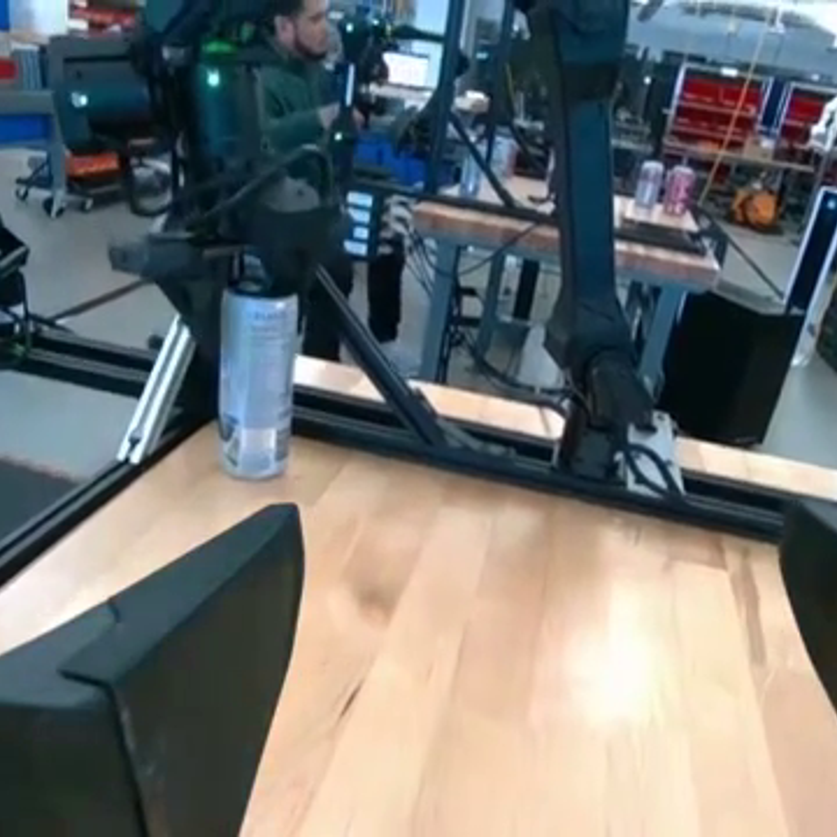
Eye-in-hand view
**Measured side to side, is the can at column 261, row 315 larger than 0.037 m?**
yes

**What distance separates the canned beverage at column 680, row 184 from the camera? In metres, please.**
2.23 m

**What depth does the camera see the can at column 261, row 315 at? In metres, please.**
0.56 m

